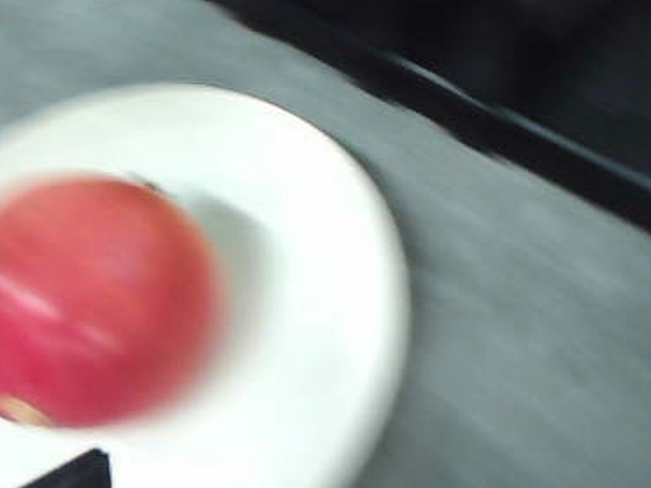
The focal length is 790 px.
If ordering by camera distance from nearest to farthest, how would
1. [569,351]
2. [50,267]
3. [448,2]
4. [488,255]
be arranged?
[50,267]
[569,351]
[488,255]
[448,2]

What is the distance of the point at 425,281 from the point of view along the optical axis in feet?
0.88

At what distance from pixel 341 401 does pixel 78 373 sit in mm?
76

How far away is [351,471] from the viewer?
0.799ft

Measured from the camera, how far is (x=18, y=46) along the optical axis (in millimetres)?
385

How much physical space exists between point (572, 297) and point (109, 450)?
0.526 ft

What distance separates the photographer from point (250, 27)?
1.150 feet

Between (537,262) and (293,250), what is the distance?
87mm

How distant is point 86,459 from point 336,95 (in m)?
0.22

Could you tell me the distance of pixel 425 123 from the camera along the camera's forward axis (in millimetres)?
302

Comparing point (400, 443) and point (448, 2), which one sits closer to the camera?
point (400, 443)

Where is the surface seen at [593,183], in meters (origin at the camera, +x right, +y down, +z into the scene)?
(0.088, -0.020, 0.256)

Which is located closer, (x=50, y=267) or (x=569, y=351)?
(x=50, y=267)

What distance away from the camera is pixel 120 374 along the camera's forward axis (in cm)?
22.3

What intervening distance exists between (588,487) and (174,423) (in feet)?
0.44

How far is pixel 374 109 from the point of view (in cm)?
31.2

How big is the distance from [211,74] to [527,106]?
141mm

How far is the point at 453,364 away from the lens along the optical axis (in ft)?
0.82

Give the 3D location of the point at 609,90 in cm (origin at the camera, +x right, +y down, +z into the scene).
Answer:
(10.1, -5.5, 27.8)

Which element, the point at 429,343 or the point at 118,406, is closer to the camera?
the point at 118,406

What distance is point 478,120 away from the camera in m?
0.28

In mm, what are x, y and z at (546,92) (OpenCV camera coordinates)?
(79, -55, 282)

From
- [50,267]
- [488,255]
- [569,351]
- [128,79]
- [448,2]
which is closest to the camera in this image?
[50,267]
